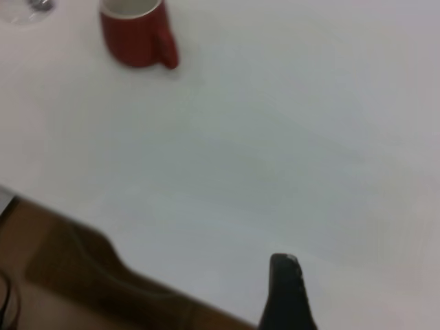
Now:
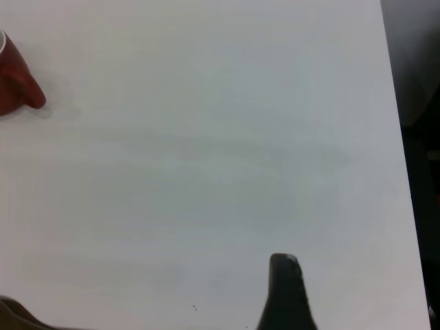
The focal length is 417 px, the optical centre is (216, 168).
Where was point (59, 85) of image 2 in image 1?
[193, 52]
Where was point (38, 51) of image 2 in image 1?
[181, 16]
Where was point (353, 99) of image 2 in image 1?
out of view
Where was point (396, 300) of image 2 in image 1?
out of view
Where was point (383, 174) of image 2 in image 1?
out of view
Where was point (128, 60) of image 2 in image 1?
[261, 42]
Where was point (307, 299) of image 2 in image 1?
on the gripper
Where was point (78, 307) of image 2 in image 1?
[162, 257]
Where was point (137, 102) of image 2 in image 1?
[259, 83]
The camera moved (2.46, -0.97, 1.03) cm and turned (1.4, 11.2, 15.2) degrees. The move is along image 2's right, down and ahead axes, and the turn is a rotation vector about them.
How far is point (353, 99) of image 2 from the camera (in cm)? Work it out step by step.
In image 1: out of view, so can't triangulate
Depth ~ 59.2 cm
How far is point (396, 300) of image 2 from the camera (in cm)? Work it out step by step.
In image 1: out of view, so can't triangulate
Depth ~ 45.9 cm
